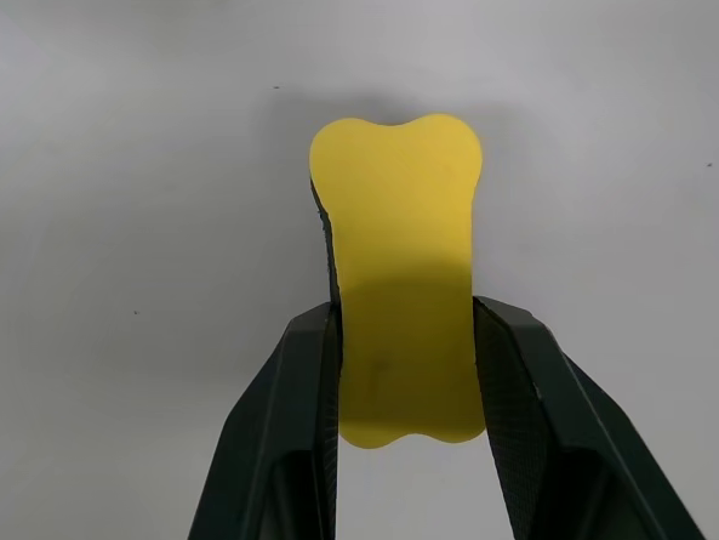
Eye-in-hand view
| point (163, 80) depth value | 124 mm |
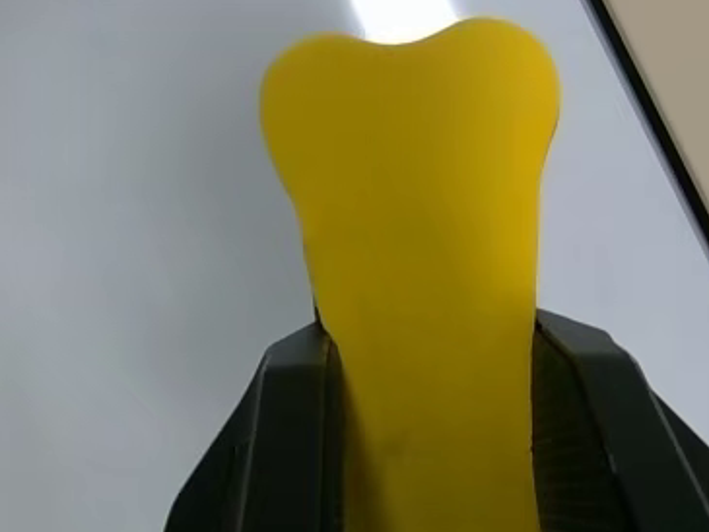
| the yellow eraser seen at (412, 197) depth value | 93 mm |
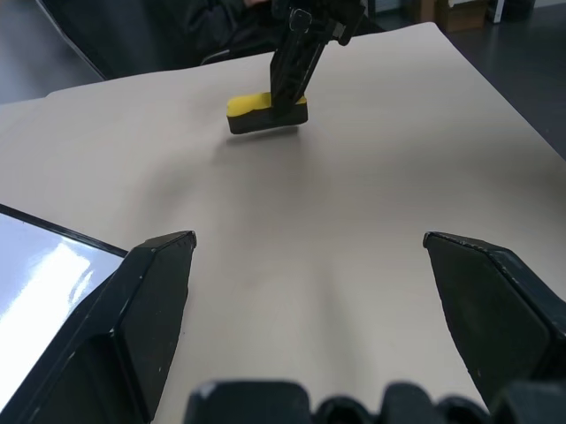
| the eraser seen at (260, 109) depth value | 323 mm |
